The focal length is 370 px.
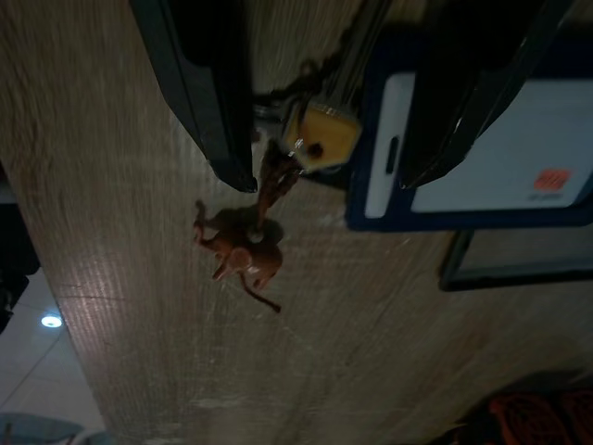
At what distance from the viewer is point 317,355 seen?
0.242 meters

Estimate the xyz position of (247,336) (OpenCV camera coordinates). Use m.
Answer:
(-0.028, 0.062, 0.216)

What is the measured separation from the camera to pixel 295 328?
0.703 ft

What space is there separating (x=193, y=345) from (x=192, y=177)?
0.404 feet

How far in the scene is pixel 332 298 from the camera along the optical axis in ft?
0.642

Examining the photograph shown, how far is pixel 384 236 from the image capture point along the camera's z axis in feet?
0.541

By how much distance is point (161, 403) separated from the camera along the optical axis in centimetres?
27.2

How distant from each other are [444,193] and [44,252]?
0.160 metres

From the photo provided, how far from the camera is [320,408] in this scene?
314mm

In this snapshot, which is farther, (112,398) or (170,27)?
(112,398)

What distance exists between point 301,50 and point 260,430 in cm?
33.5

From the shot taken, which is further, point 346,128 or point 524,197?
point 524,197

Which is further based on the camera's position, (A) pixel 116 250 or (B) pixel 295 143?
(A) pixel 116 250

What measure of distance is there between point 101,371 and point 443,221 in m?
0.217

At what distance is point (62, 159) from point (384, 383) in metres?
0.267

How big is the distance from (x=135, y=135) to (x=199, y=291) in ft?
0.284

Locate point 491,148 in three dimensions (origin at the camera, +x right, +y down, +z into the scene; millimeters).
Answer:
(66, -28, 124)

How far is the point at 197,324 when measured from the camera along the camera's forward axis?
7.88 inches

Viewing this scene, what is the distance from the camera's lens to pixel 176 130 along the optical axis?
117mm

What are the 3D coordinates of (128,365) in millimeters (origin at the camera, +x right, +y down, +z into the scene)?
(-103, 83, 224)

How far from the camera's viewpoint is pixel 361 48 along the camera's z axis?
0.335 ft

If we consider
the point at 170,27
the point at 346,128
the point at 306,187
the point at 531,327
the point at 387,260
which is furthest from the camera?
the point at 531,327

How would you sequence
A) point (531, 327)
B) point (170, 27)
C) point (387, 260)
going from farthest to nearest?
point (531, 327), point (387, 260), point (170, 27)
